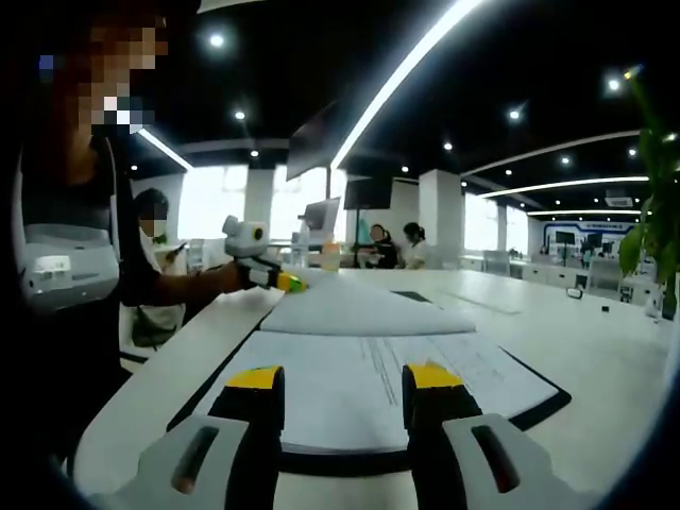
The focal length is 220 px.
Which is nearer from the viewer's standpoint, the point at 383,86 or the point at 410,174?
the point at 383,86

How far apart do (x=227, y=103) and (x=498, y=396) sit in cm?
379.7

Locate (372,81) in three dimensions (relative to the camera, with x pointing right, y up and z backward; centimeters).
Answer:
(35.8, 224.9, -212.2)

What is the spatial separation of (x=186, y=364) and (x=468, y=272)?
1226 millimetres

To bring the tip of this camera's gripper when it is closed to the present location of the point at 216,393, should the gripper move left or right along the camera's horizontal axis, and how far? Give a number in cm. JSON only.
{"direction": "left", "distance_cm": 11.1}

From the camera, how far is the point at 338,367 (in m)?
0.203

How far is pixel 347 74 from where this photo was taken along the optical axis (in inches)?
80.15

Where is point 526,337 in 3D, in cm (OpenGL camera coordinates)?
(27.5, -11.4, -24.1)

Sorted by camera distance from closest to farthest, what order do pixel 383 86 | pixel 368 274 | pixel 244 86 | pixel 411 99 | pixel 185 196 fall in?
pixel 368 274 → pixel 383 86 → pixel 244 86 → pixel 411 99 → pixel 185 196

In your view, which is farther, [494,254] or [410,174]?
[410,174]

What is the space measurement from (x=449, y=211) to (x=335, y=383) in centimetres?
476.9

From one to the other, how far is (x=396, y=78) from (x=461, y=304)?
2.290m

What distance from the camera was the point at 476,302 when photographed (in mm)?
467

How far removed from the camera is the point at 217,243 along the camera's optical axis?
405.1cm

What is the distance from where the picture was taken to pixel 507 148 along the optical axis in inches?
114.99

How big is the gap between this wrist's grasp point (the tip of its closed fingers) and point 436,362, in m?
0.128

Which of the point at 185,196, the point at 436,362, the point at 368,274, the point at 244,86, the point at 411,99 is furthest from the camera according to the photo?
the point at 185,196

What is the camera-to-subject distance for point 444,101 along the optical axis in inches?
90.43

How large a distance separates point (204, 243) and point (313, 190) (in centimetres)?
253.3

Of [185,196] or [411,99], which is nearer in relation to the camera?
[411,99]

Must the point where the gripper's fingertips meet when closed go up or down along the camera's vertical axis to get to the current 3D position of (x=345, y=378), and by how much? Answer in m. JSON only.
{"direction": "down", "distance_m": 0.049}

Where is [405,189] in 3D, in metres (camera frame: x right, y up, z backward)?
(1.458, 1.707, -4.998)

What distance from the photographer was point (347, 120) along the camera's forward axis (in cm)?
304.3

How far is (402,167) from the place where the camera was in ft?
15.044

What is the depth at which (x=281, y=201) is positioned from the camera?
14.972 ft

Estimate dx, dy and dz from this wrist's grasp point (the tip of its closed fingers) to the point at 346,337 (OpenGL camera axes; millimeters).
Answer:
(-7, -40, -147)

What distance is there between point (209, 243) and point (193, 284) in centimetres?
429.9
